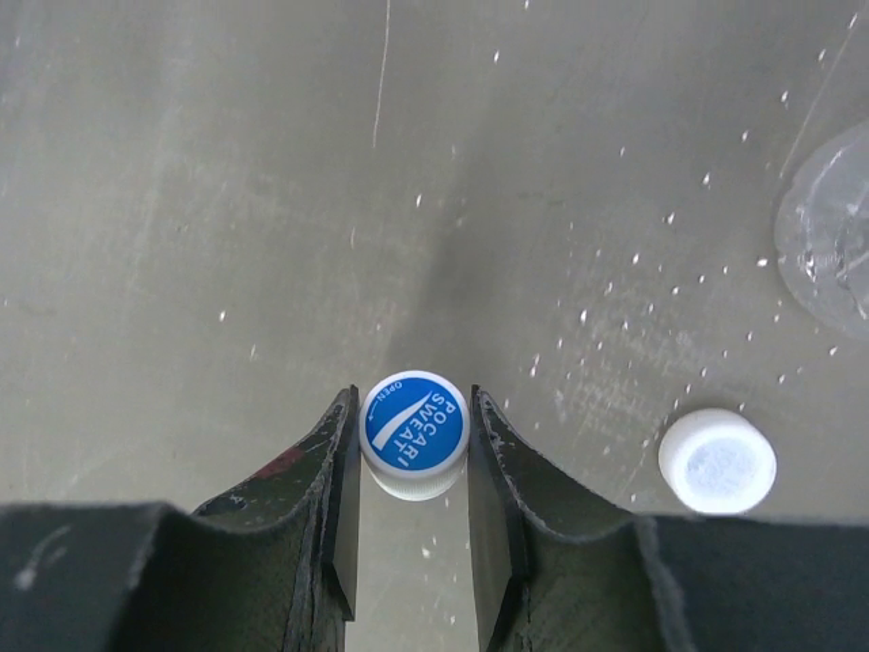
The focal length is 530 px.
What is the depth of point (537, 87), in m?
0.158
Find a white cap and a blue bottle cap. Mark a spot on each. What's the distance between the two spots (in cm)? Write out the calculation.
White cap: at (717, 461), depth ≈ 16.5 cm
Blue bottle cap: at (416, 424), depth ≈ 13.0 cm
Difference in the image plane ≈ 9.5 cm
Depth difference = 16.5 − 13.0 = 3.5 cm
Distance = √(difference in the image plane² + depth difference²) = √(9.5² + 3.5²) = 10.1 cm
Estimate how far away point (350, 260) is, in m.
0.175
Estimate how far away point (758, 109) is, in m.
0.153
